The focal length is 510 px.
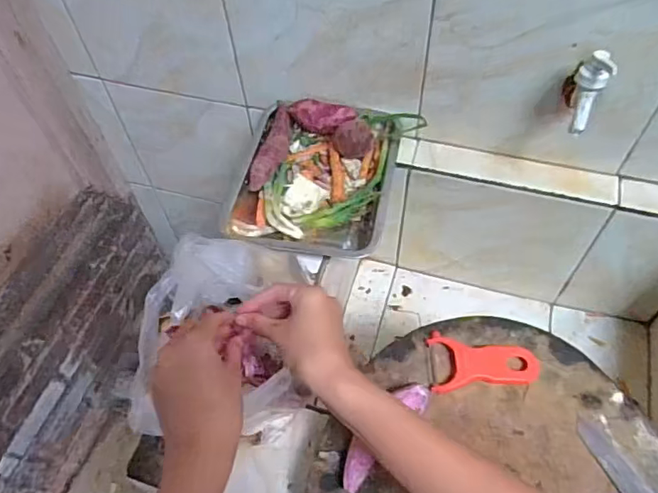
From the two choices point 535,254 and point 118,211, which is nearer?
point 535,254

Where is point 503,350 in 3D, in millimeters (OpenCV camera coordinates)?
(188, 112, 556)

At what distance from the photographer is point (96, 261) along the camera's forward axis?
3.879 ft

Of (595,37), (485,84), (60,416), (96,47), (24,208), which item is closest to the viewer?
(595,37)

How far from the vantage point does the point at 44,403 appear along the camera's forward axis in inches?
43.72

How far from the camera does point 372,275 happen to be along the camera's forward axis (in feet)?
3.327

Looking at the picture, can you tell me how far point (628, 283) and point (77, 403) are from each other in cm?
119.5

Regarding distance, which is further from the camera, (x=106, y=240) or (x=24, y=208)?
(x=106, y=240)

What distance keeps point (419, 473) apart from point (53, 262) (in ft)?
3.284

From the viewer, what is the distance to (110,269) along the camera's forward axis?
4.046ft

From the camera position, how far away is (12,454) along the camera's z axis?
1.049 metres

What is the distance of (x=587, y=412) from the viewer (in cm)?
52.1

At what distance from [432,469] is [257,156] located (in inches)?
20.77

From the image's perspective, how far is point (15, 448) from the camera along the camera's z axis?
105.7 centimetres

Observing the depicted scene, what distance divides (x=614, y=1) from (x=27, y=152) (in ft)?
3.383

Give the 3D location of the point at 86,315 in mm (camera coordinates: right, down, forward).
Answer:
(-569, 163, 1190)

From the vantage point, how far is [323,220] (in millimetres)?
713

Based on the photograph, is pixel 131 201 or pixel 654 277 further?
pixel 131 201

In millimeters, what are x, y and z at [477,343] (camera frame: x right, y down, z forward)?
(164, 108, 571)

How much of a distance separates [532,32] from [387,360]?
0.442m

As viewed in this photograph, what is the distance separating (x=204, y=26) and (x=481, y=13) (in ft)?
1.334

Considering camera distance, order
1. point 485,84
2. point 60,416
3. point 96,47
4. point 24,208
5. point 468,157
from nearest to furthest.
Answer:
point 485,84, point 468,157, point 96,47, point 24,208, point 60,416

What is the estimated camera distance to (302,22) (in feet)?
2.400
